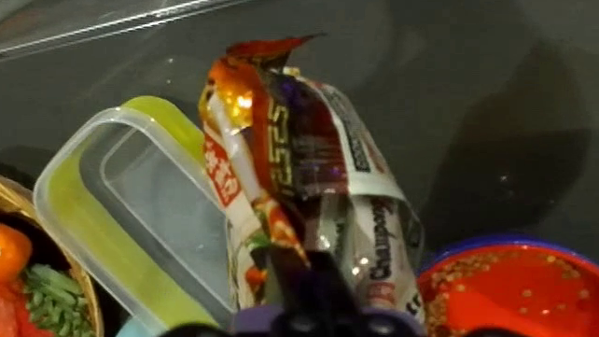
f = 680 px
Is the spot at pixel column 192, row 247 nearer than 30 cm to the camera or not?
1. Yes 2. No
2
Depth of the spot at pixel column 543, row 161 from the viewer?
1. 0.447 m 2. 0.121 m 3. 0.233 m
1
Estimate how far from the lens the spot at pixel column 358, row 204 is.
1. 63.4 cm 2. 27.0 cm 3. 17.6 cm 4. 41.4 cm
3
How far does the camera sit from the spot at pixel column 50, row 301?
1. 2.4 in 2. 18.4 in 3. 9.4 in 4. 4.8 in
2
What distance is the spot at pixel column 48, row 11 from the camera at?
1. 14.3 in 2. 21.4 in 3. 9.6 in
2
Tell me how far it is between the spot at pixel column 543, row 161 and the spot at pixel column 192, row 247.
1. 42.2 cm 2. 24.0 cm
2
